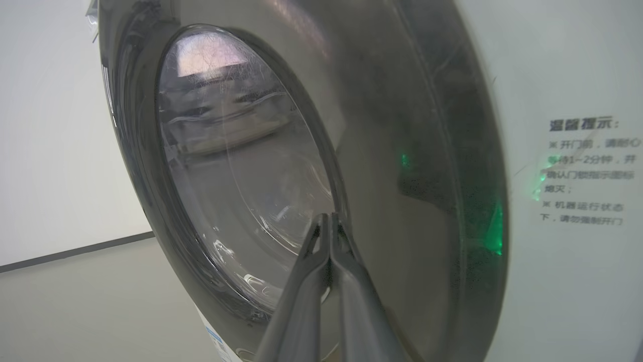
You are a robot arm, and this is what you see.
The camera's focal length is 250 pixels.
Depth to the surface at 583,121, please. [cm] about 8.4 centimeters
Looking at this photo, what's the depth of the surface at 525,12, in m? about 0.085 meters
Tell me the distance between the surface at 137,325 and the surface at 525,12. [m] about 1.080 meters
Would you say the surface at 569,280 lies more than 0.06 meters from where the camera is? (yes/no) yes
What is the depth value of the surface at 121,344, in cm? about 69.6 centimeters
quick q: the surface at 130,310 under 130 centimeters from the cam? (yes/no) yes
